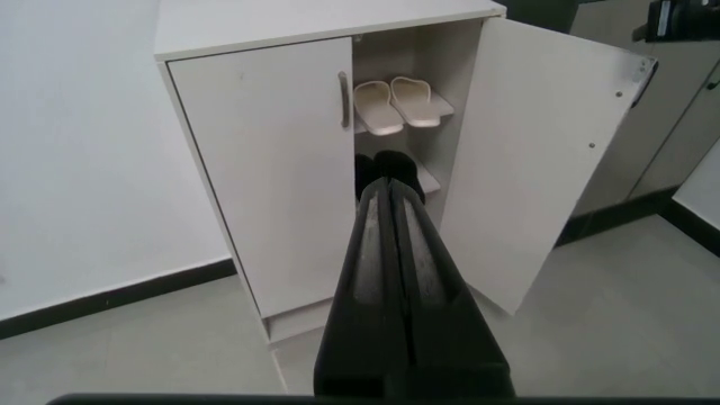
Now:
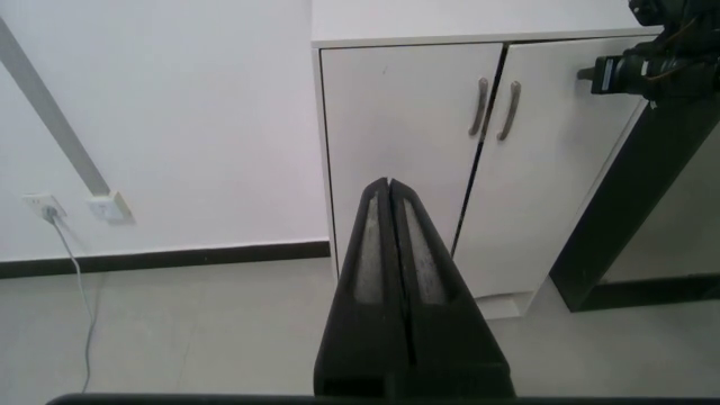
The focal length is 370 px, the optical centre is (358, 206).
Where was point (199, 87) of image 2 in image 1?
[54, 117]
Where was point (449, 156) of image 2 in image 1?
[329, 152]
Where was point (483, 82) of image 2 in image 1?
[342, 76]
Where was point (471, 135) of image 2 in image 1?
[345, 127]
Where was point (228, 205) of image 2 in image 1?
[120, 240]
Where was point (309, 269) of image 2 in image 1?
[227, 290]
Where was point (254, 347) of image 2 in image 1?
[177, 384]
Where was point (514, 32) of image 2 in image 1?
[358, 26]
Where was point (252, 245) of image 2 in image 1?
[158, 278]
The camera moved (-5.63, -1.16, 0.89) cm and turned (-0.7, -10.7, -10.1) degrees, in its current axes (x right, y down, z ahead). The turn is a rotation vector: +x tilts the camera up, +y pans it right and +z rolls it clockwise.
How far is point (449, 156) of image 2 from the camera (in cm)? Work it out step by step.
Match in image 1: (329, 152)
Lens distortion: small
Without the rotation = (329, 152) rotated by (0.7, 10.7, 10.1) degrees = (408, 149)
Disparity in x = 408 - 449 = -41 px
Pixels from centre = 408 - 358 = 50 px
Depth = (focal length × move right - pixels from centre × move ahead) / disparity = (370 × (-5.63) - 50 × 0.89) / (-41) = (-2083.1 - 44.5) / (-41) = -2127.6 / (-41) = 51.9 cm
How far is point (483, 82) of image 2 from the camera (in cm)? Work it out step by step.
Match in image 1: (342, 76)
Lens distortion: small
Without the rotation = (342, 76) rotated by (0.7, 10.7, 10.1) degrees = (435, 74)
Disparity in x = 435 - 483 = -48 px
Pixels from centre = 435 - 358 = 77 px
Depth = (focal length × move right - pixels from centre × move ahead) / disparity = (370 × (-5.63) - 77 × 0.89) / (-48) = (-2083.1 - 68.53) / (-48) = -2151.63 / (-48) = 44.8 cm
